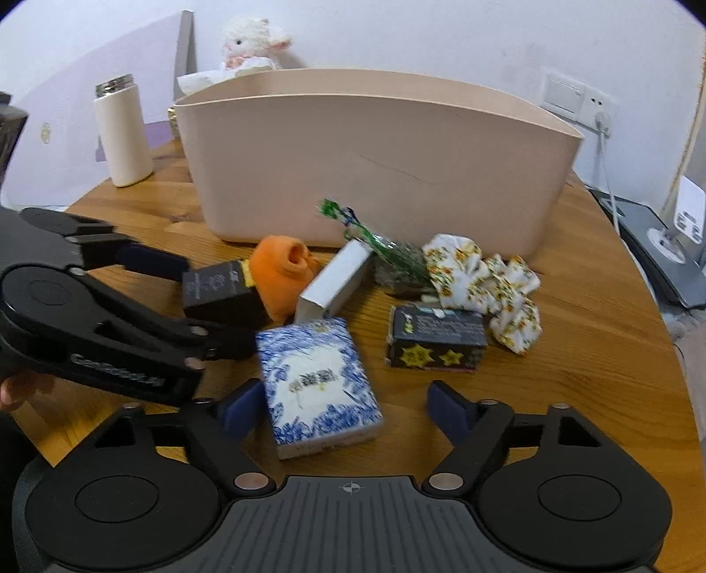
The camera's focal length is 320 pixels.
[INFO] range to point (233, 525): 4.4 cm
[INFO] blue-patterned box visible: Yep
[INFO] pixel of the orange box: Orange box not found
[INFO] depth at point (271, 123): 16.2 cm
